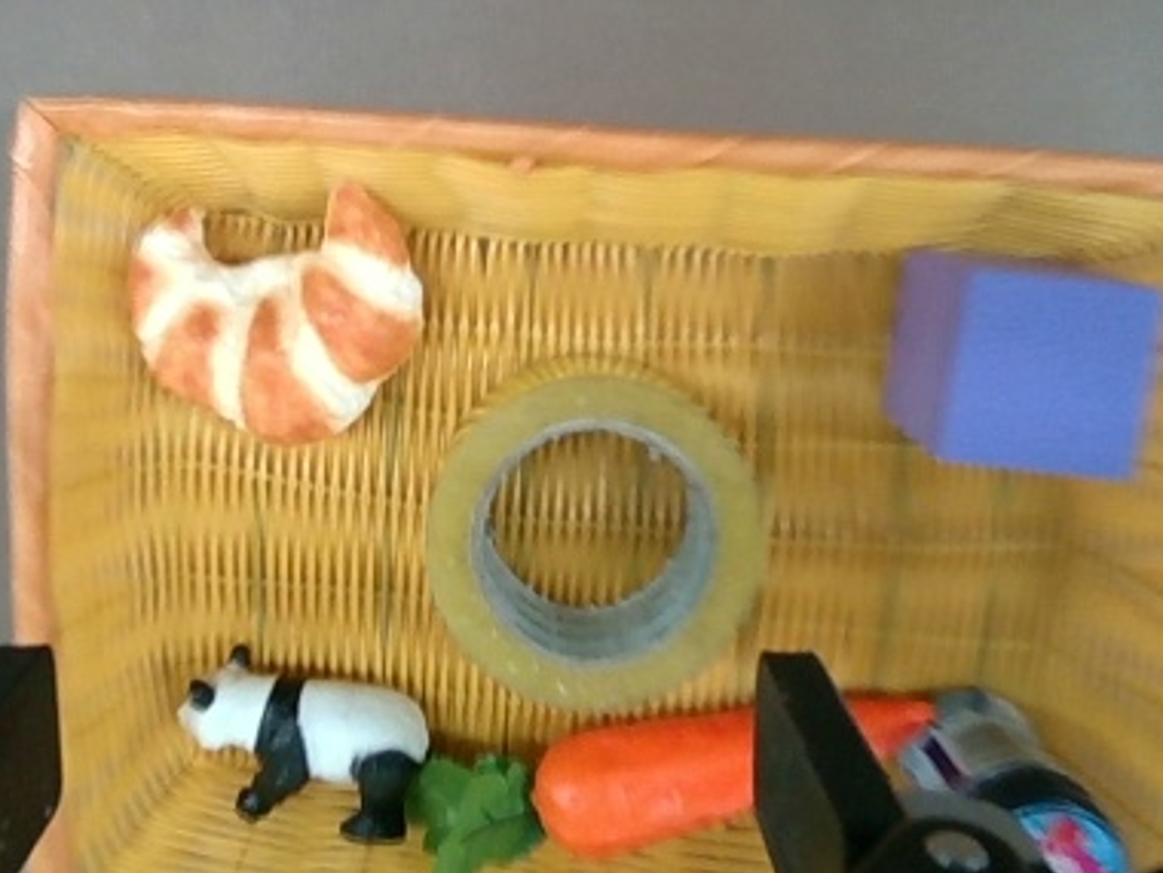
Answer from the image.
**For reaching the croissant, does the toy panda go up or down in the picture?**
Up

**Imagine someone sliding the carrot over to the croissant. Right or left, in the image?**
Left

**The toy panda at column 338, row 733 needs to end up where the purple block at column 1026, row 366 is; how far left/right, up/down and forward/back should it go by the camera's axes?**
Right 8.6 inches; up 5.3 inches; back 2.2 inches

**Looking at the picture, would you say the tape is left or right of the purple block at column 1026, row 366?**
Left

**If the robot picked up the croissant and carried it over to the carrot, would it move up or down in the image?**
Down

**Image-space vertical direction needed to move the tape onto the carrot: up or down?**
Down

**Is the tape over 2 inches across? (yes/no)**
Yes

